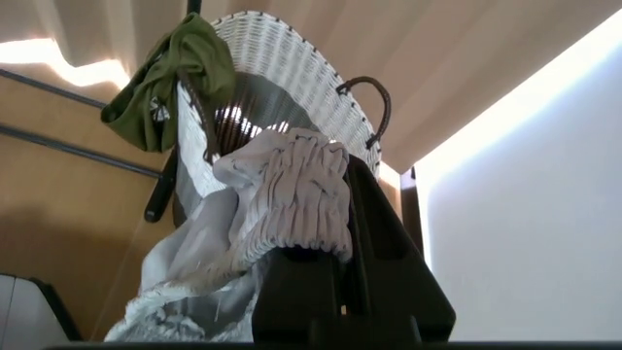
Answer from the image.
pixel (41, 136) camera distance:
29.3 in
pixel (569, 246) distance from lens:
25.1 in
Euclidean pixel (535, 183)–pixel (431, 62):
14.9 in
